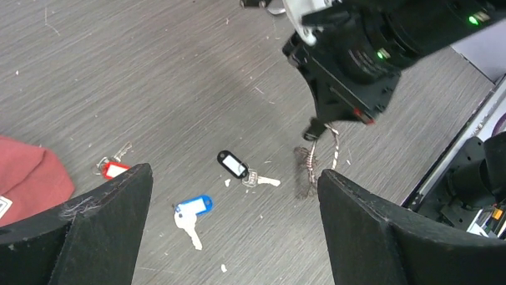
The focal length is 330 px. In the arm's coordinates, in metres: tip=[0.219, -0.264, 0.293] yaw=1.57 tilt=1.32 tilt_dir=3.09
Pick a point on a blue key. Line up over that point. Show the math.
Blue key: pixel (192, 207)
Where the gripper would land: (195, 243)
Gap right in the picture ≈ -0.006 m
Gap up in the picture ≈ 0.043 m
Picture right, in the arm's axes = (cos(yaw), sin(yaw)) = (cos(1.57), sin(1.57)) = (0.001, 1.000)
Picture up, in the arm's axes = (-sin(yaw), cos(yaw)) = (-1.000, 0.001)
Move = gap right × picture right + gap up × picture up = -0.006 × (0.001, 1.000) + 0.043 × (-1.000, 0.001) = (-0.043, -0.006) m
Goal = tip + move = (0.219, -0.264) + (-0.043, -0.006) = (0.176, -0.270) m
Length of the move = √((-0.043)² + (-0.006)²) = 0.043 m
Lined up to begin with (within 0.02 m)? 0.043 ≥ 0.02, so no
